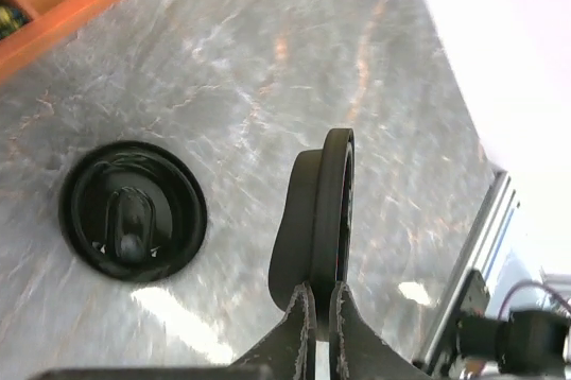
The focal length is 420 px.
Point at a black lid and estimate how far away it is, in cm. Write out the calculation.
Location: (134, 218)
Opposite edges: (81, 160), (185, 263)
Apparent span = sqrt((185 - 81)**2 + (263 - 160)**2) = 146 px
Real span ~ 8.7 cm
Depth = focal length * real span / apparent span = 420 * 8.7 / 146 = 25.0 cm
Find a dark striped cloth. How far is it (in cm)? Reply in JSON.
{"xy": [3, 19], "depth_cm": 19.0}
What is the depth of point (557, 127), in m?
0.614
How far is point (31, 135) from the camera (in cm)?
23.4
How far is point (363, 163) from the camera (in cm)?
44.2
